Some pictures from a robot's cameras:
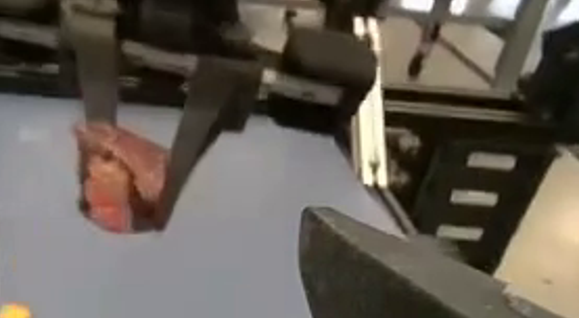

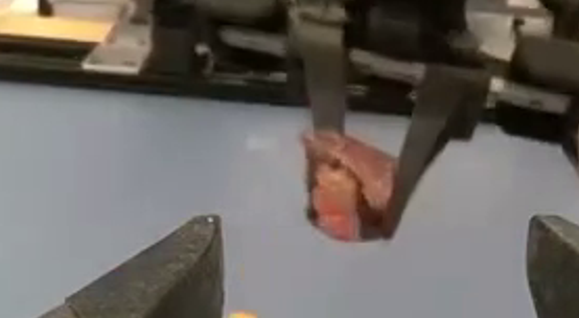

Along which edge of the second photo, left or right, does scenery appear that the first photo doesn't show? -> left
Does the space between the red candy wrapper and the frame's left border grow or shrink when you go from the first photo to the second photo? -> grow
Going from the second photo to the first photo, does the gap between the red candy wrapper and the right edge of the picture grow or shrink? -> grow
